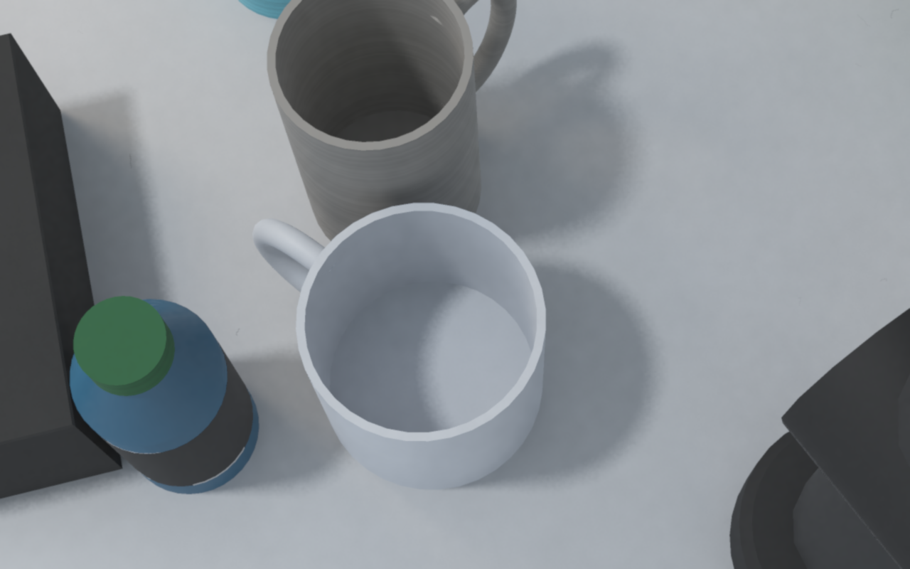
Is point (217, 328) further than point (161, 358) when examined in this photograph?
Yes

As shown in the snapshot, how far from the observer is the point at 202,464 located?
1.845 feet

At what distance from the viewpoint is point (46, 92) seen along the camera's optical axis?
2.070ft

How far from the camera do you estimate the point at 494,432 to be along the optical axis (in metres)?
0.54

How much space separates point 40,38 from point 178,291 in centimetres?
13.4

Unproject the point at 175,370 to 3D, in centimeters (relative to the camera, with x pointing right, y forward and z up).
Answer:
(-9.2, 50.9, -2.8)

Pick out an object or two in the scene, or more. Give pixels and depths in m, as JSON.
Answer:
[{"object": "mug", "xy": [418, 338], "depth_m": 0.610}]

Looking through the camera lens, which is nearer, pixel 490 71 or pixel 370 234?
pixel 370 234

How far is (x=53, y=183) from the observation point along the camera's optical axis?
23.65 inches

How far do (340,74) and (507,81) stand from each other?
0.08 m

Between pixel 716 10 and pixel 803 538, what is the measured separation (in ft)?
0.79

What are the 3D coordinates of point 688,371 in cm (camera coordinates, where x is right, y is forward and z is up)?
(9.1, 60.5, -3.4)

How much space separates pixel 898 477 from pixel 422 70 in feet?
0.88

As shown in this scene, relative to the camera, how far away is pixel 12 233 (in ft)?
1.84

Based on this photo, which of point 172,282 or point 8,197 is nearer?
point 8,197

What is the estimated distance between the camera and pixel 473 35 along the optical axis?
0.66 metres

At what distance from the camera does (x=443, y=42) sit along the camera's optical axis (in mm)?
565

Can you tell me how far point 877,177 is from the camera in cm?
62.9
